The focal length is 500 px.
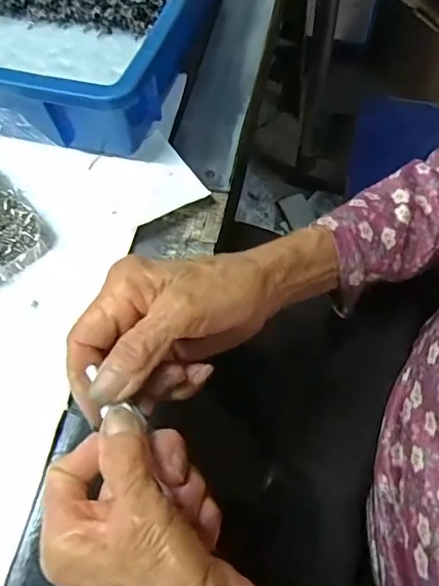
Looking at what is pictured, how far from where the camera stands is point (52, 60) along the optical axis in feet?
1.456

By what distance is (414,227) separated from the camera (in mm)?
303

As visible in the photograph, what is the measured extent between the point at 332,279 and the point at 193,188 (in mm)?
125

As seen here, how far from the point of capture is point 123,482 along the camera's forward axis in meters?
0.205

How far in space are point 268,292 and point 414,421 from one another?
0.374ft

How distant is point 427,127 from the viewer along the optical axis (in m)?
1.125

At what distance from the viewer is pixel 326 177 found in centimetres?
119.6

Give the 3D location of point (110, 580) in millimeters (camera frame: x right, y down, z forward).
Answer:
(-39, 102, 194)

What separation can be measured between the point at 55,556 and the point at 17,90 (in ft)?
0.930

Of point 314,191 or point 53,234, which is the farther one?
point 314,191

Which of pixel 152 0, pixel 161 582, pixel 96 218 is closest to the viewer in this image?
pixel 161 582

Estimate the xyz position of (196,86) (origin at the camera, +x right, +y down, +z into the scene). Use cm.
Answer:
(-2.1, -18.9, 43.8)

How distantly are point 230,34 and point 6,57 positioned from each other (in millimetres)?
222

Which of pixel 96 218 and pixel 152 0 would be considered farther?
pixel 152 0

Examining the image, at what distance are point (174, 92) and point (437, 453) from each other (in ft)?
1.088

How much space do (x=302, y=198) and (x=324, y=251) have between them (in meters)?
0.949

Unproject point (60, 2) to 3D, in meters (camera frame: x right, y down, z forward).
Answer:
(-0.155, -0.281, 0.453)

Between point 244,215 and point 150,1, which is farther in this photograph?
point 244,215

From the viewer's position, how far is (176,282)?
0.782ft

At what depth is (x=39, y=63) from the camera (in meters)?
0.445

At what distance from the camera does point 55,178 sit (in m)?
0.385

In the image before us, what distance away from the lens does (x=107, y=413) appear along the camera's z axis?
0.236 m

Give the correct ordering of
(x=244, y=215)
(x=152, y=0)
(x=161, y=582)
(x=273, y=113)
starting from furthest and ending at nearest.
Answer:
(x=273, y=113) → (x=244, y=215) → (x=152, y=0) → (x=161, y=582)
